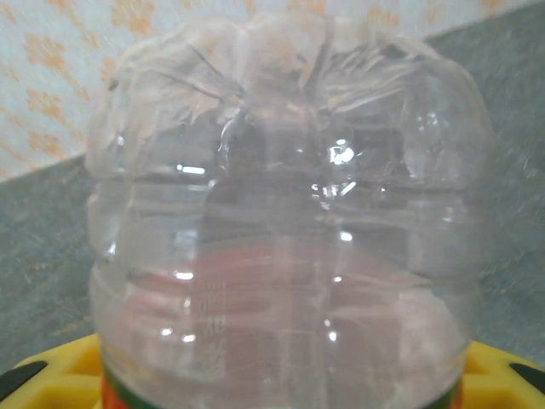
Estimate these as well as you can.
Is the point at column 467, row 32 more in the foreground than the point at column 77, row 345? Reply YES or NO. -> NO
Estimate the camera's range to the point at column 63, row 256. (in centimetres) Number only. -> 45.0
Distance from the point at column 175, row 25 to the point at column 501, row 51? (in centimetres) Number only. -> 39.8
Give the range difference of the point at column 77, row 125 relative to the point at column 501, row 51. (in centimetres) Number only. -> 16.2
Of the point at column 175, row 25 and the point at column 69, row 118, which sits deeper in the scene? -> point at column 69, row 118
